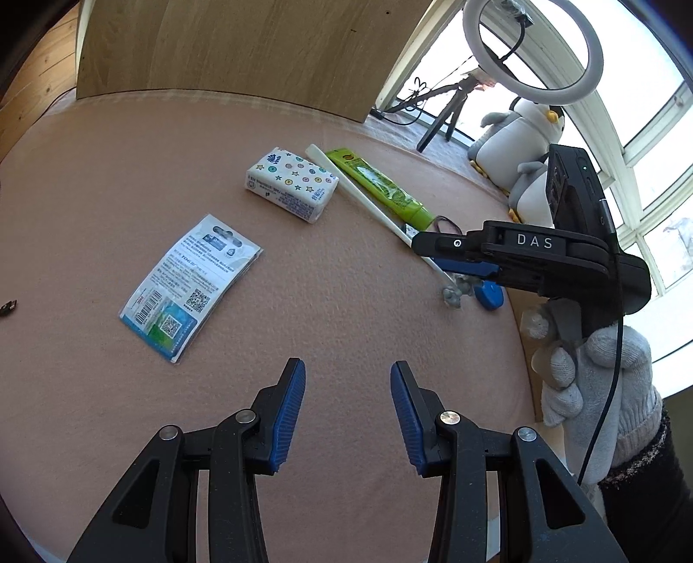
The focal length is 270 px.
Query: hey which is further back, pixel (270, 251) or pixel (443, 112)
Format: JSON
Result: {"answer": "pixel (443, 112)"}
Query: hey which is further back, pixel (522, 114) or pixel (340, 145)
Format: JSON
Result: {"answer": "pixel (522, 114)"}
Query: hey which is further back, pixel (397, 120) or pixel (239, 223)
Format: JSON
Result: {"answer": "pixel (397, 120)"}
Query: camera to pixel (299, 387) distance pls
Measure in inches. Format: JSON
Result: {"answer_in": 4.1}
